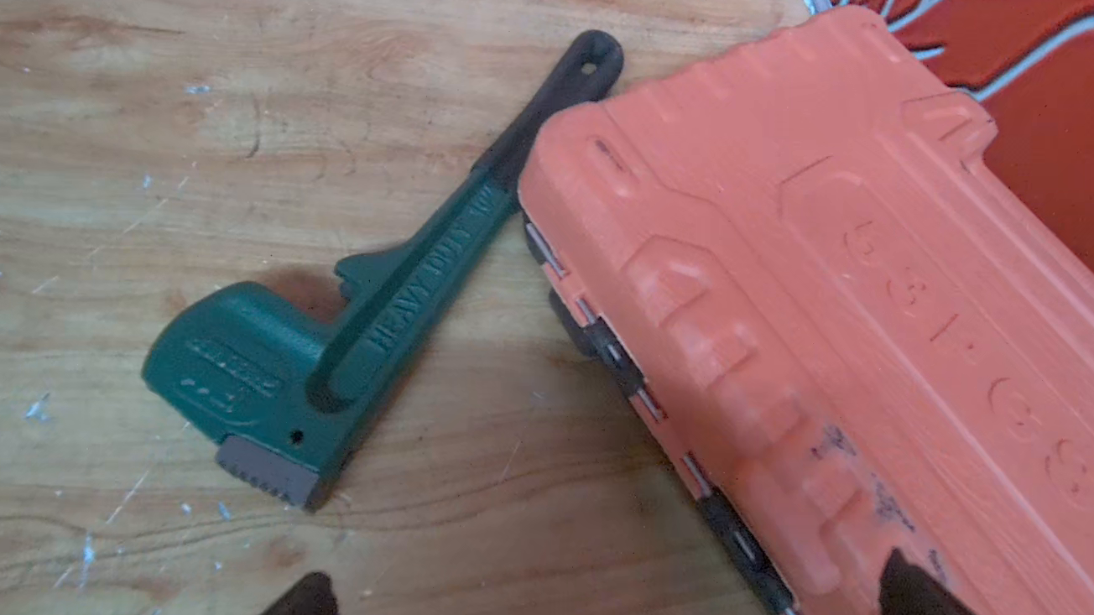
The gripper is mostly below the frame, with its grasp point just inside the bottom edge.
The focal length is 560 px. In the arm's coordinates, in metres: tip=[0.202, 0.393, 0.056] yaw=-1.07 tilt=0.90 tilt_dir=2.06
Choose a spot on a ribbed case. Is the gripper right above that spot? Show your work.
Ribbed case: at (957, 354)
Where the gripper would land: (1068, 251)
Error right in the image ≈ -0.001 m
Error up in the image ≈ -0.011 m
Image right, in the arm's axes = (cos(yaw), sin(yaw)) = (cos(-1.07), sin(-1.07)) = (0.480, -0.877)
Image up, in the arm's axes = (-sin(yaw), cos(yaw)) = (0.877, 0.480)
Move = error right × image right + error up × image up = -0.001 × (0.480, -0.877) + (-0.011) × (0.877, 0.480) = (-0.010, -0.004) m
New position = tip + move = (0.202, 0.393) + (-0.010, -0.004) = (0.192, 0.389) m
Length of the move = √((-0.010)² + (-0.004)²) = 0.011 m
Lined up (within 0.02 m)? 0.011 < 0.02, so yes
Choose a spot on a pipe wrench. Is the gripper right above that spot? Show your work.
Pipe wrench: at (311, 344)
Where the gripper would land: (1068, 251)
Error right in the image ≈ -0.114 m
Error up in the image ≈ -0.002 m
Image right, in the arm's axes = (cos(yaw), sin(yaw)) = (cos(-1.07), sin(-1.07)) = (0.480, -0.877)
Image up, in the arm's axes = (-sin(yaw), cos(yaw)) = (0.877, 0.480)
Move = error right × image right + error up × image up = -0.114 × (0.480, -0.877) + (-0.002) × (0.877, 0.480) = (-0.056, 0.099) m
New position = tip + move = (0.202, 0.393) + (-0.056, 0.099) = (0.146, 0.492) m
Length of the move = √((-0.056)² + 0.099²) = 0.114 m
Lined up (within 0.02 m)? 0.114 ≥ 0.02, so no
